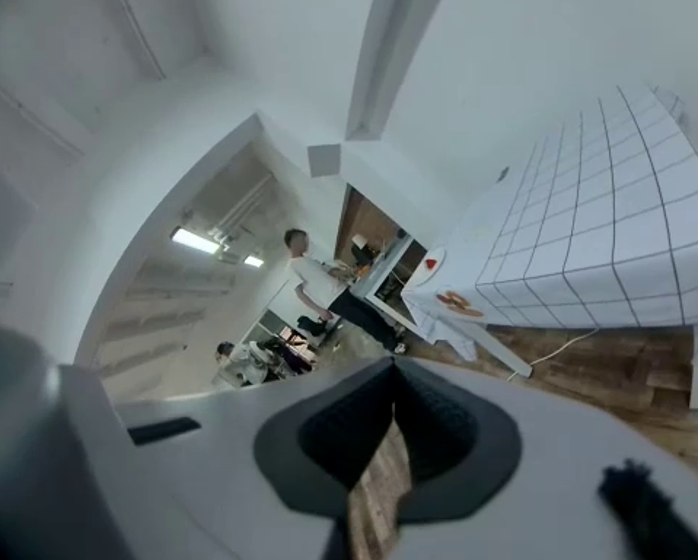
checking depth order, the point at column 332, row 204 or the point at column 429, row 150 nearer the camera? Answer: The point at column 429, row 150.
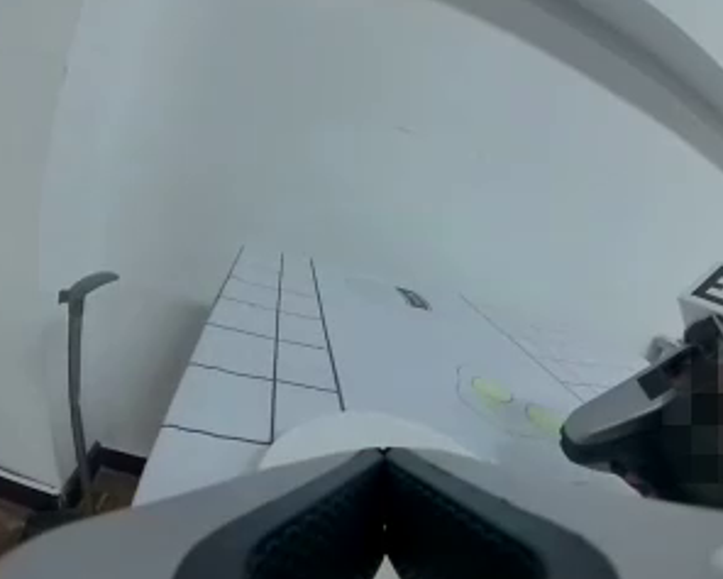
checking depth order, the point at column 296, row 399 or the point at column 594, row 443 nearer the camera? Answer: The point at column 594, row 443.
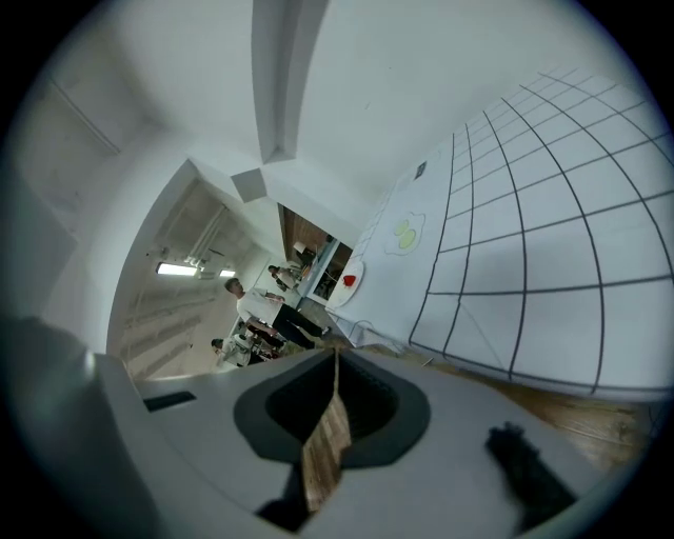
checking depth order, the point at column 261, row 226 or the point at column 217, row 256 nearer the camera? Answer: The point at column 261, row 226.
